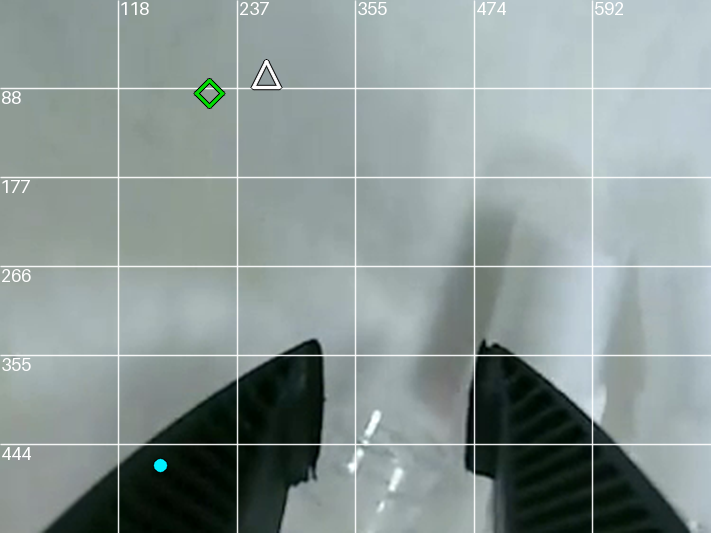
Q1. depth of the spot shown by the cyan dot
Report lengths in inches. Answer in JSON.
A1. {"estimate_in": 4.2}

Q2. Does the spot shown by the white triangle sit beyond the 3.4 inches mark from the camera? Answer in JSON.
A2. {"estimate": true}

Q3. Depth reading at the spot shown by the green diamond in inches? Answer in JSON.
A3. {"estimate_in": 5.2}

